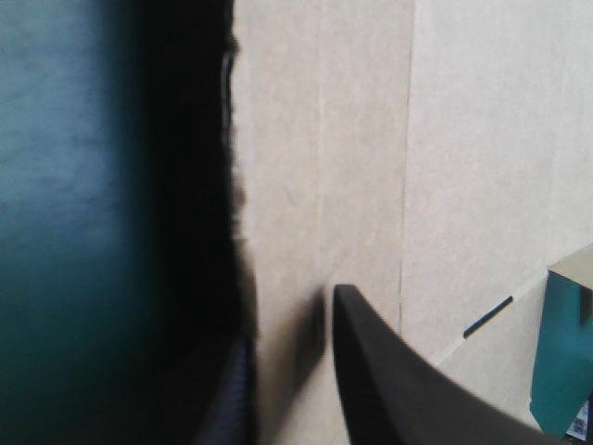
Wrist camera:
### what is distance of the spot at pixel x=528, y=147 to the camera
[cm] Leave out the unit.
21.0

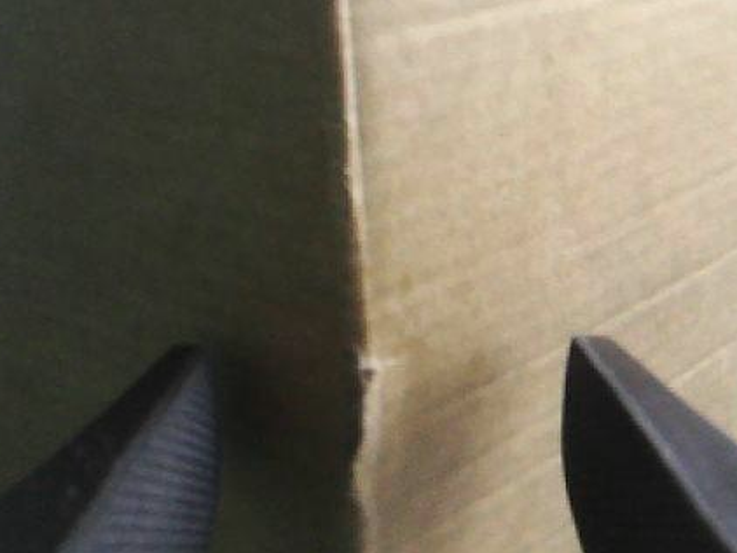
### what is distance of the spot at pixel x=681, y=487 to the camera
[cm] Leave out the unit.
8.2

